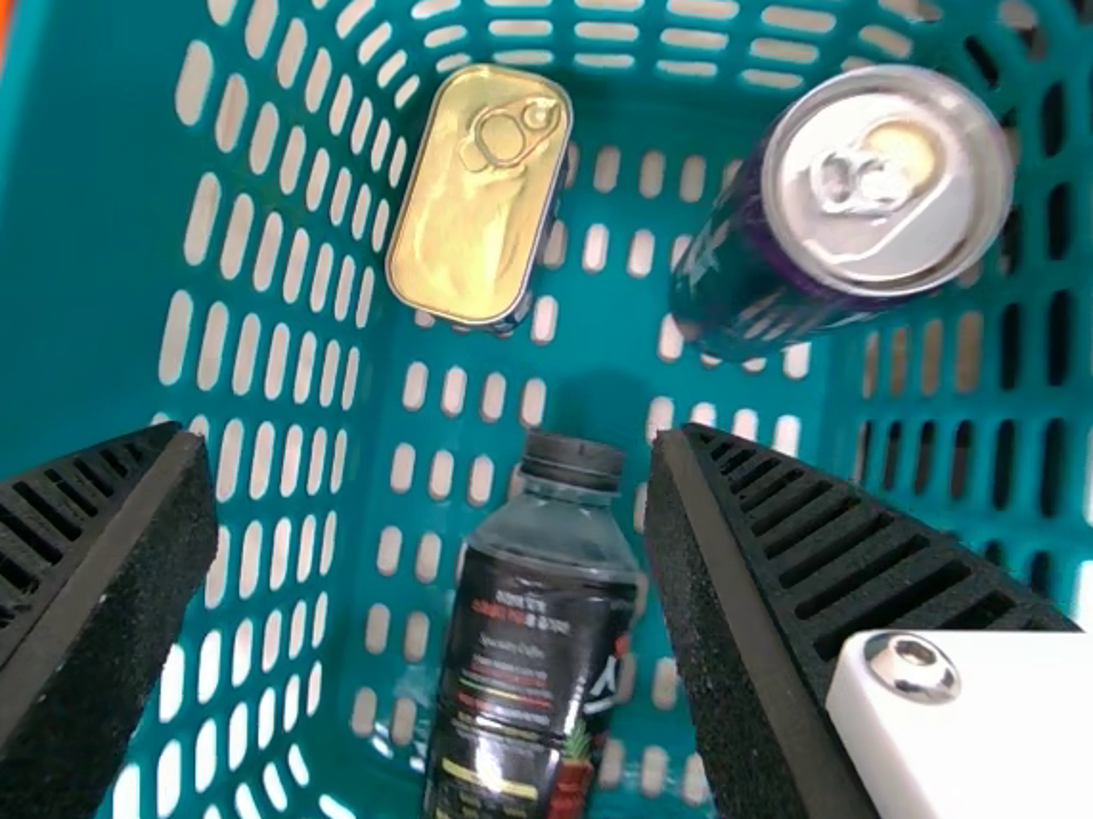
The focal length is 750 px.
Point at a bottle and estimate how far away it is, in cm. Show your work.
Position in the image: (529, 678)
Endpoints: (449, 633), (618, 665)
Size in the image = √((618 − 449)² + (665 − 633)²) = 172 px
Real size ≈ 6.1 cm
Distance from the camera = focal length × real size / size in the image = 750 × 6.1 / 172 = 26.6 cm
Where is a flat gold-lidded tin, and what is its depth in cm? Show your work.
Position in the image: (481, 196)
Endpoints: (443, 317), (516, 71)
Size in the image = √((516 − 443)² + (317 − 71)²) = 257 px
Real size ≈ 10.2 cm
Distance from the camera = focal length × real size / size in the image = 750 × 10.2 / 257 = 29.8 cm
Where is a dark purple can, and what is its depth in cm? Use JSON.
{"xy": [864, 196], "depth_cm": 17.2}
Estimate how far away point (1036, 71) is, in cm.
21.3
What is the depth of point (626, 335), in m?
0.330
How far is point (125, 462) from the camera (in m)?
0.106
